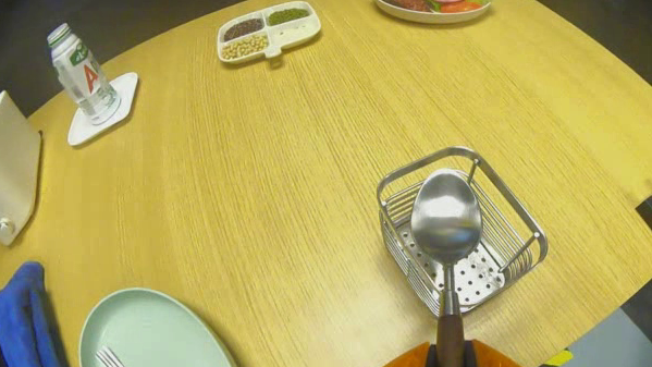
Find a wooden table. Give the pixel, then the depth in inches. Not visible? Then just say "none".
(x=295, y=150), 14 inches
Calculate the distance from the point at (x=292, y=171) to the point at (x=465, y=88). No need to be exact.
about 9 inches
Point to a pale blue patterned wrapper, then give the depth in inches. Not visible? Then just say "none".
none
